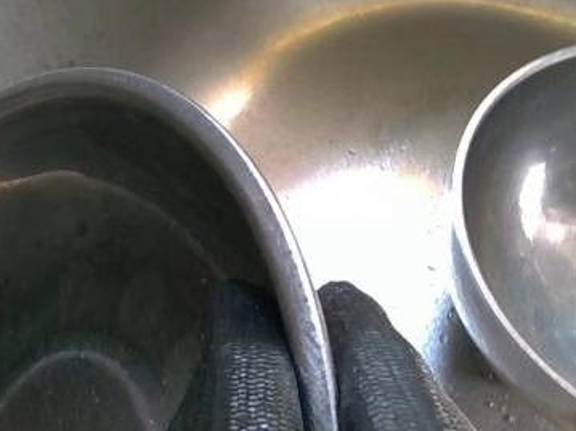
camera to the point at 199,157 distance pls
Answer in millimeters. It's 99 mm away.
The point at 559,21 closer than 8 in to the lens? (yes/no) no
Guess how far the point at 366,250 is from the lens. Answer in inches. 10.6 in or so.
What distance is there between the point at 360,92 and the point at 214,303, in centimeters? Close to 23.8 cm.
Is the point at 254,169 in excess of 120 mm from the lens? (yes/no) no
